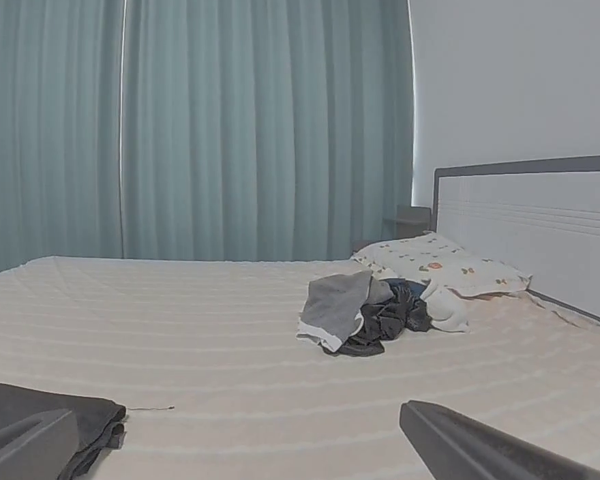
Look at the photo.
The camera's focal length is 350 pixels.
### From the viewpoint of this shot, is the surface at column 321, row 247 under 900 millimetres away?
No

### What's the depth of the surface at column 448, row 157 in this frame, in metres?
1.698 metres

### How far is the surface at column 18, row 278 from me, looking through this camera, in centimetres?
109.0 centimetres

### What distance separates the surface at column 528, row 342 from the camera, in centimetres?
78.0 centimetres

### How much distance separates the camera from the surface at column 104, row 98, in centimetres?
174.1 centimetres

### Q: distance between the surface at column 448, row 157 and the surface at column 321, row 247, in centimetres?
84.4 centimetres

